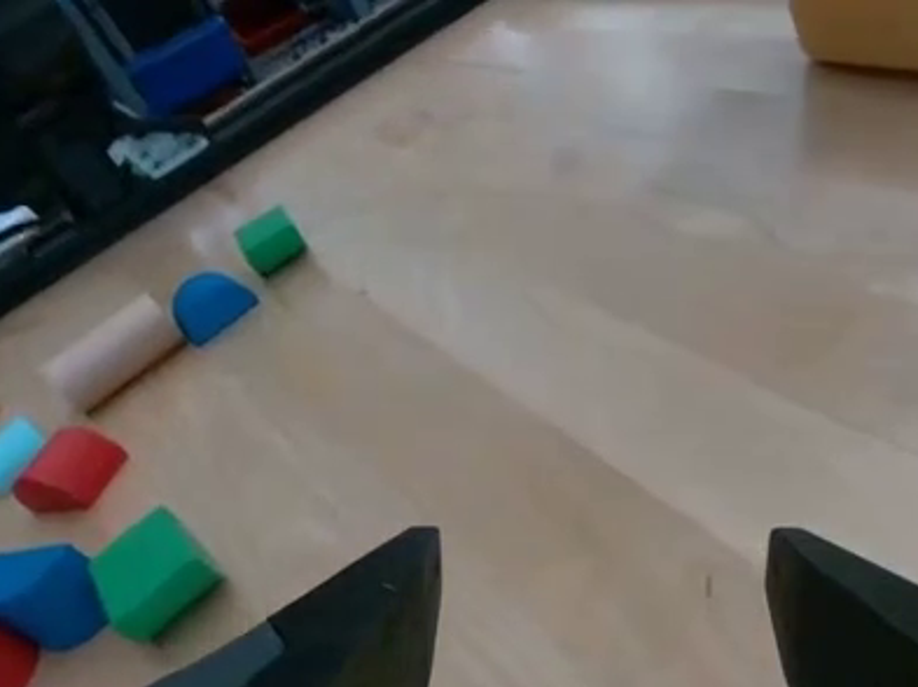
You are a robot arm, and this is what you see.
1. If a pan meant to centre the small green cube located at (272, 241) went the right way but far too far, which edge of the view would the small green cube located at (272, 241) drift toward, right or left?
right
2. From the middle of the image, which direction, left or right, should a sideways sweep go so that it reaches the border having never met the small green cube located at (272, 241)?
right
